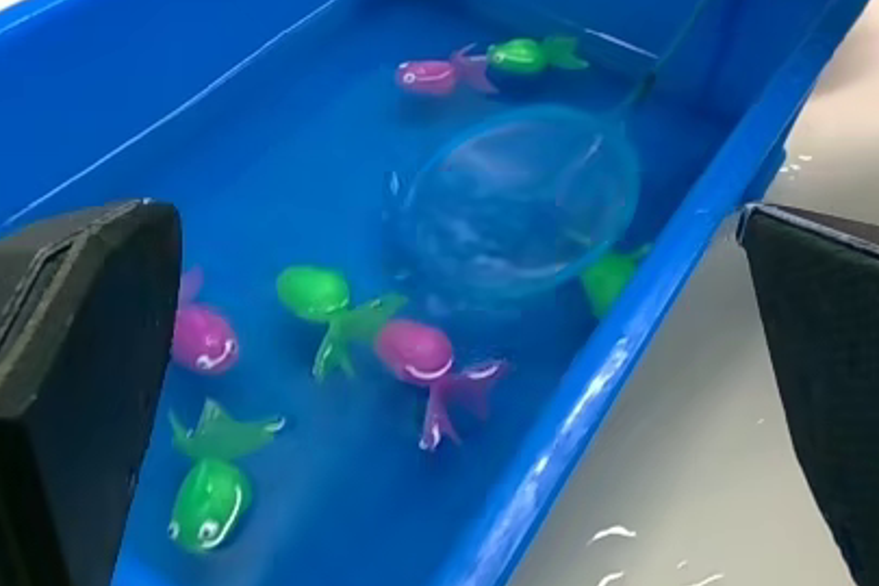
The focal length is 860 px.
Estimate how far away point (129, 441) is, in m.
0.08
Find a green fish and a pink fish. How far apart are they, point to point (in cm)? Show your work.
Green fish: pixel (313, 296), depth ≈ 24.0 cm
Pink fish: pixel (419, 357), depth ≈ 22.7 cm
Gap across the image ≈ 3.4 cm
Depth gap = 24.0 - 22.7 = 1.3 cm
Total distance = √(gap across the image² + depth gap²) = √(3.4² + 1.3²) = 3.6 cm
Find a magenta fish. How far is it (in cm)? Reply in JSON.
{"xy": [439, 79], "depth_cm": 32.5}
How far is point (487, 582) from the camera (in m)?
0.14
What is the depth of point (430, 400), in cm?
22.6
